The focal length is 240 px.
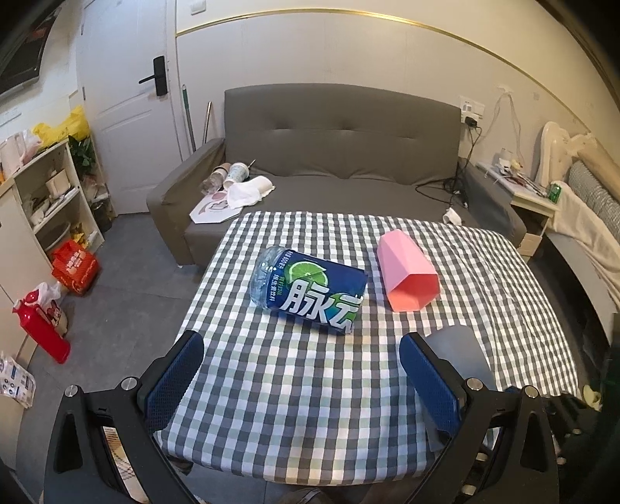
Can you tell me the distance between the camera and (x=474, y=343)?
16.3cm

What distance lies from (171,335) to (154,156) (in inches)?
43.94

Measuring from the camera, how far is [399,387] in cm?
19.7

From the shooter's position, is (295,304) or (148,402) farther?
(295,304)

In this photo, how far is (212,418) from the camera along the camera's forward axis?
0.576ft

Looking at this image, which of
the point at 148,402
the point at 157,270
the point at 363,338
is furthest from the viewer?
the point at 157,270

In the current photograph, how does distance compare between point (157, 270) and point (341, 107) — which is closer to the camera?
point (341, 107)

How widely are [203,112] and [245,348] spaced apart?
1.278 meters

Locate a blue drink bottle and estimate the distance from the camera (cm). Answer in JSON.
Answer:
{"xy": [310, 295], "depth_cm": 21.8}

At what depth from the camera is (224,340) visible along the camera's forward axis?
241 millimetres

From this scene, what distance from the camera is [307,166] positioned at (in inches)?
41.15

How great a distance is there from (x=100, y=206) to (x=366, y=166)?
1.857 m

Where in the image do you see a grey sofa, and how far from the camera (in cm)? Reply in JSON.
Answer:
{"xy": [341, 155], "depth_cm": 100.1}

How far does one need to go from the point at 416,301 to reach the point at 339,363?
119mm

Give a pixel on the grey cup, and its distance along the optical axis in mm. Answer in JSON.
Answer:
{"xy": [461, 353], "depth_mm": 156}

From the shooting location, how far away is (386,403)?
0.186 meters

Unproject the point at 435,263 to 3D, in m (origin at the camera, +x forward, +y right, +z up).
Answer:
(0.329, 0.208, 0.003)

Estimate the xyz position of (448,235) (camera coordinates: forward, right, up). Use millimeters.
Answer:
(379, 272, 56)

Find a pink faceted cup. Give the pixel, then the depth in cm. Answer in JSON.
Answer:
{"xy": [407, 275], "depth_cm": 22.9}

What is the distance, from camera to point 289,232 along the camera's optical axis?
38.5 cm

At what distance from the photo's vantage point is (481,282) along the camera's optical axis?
296 mm

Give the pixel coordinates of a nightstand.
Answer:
(531, 202)
